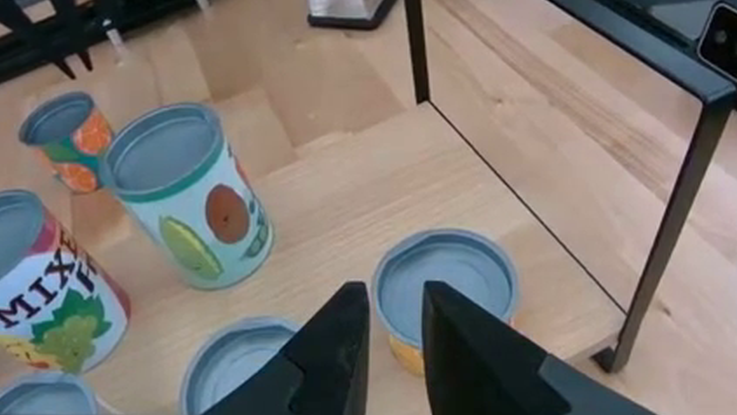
What distance along the pointing axis separates the jaws from the blue-grey-topped can @ (173, 173) (cm)?
16.8cm
Please say if the blue-grey-topped can @ (173, 173) is on the left or right of the tool.
Left
